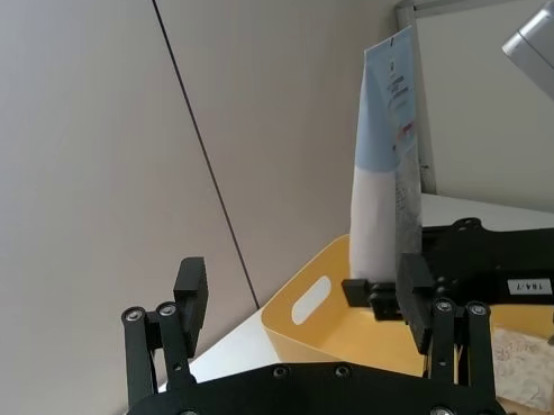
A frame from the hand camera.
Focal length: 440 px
I'd like the distance from the camera to point (375, 7). In millimetres, please. roughly 776mm
Determine the distance from point (375, 7) to point (511, 116). In millimetres, please. roughly 299mm
Which is nearer to the camera, would you say: point (511, 116) or point (57, 325)? point (57, 325)
What's the spatial distance between point (272, 223) and point (57, 325)? In millimetres, please. roughly 338mm
So how far away from us is point (272, 223) in this picture? In millimetres, please. roughly 702mm
what depth is point (339, 300) at
In millimetres, please. roughly 597mm
At what distance from the camera does point (532, 208) appear? In millimetres, please. roughly 777mm
